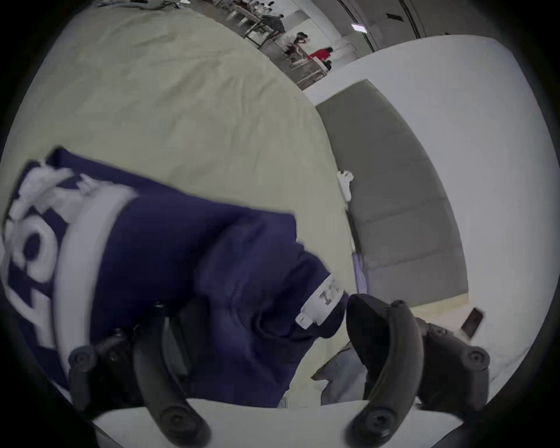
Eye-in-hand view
Prompt: Which has more distance from the camera: pixel [304, 179] or pixel [245, 133]?
Response: pixel [304, 179]

Prompt: Let me know the depth of pixel [376, 215]. In inches, please. Just the number.
Response: 20.7

Prompt: How far does the camera sit from pixel [182, 181]? In inches, please. Just the number.
Response: 5.7

Prompt: Okay, pixel [260, 168] versus pixel [295, 158]: which one's closer to the camera?
Response: pixel [260, 168]

Prompt: Estimate how far from the lens pixel [263, 140] is. In inches, please. Just the number.
Response: 10.7

